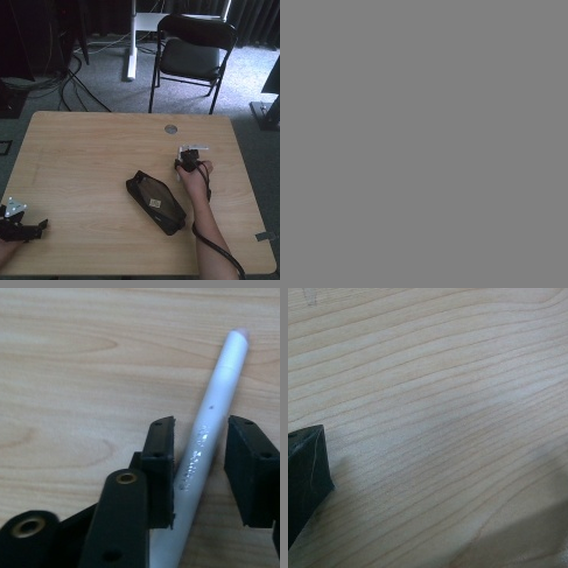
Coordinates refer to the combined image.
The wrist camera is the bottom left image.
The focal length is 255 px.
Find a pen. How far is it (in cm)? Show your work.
Pixel: (208, 444)
Endpoints: (187, 445), (214, 454)
Size in the image = √((214 − 187)² + (454 − 445)²) = 28 px
Real size ≈ 1.1 cm
Distance from the camera = focal length × real size ÷ size in the image = 255 × 1.1 ÷ 28 = 10.0 cm
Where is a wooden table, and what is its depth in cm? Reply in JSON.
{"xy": [16, 376], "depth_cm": 14.1}
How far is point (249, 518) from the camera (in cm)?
7.6
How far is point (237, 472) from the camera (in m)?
0.083
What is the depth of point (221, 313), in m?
0.153
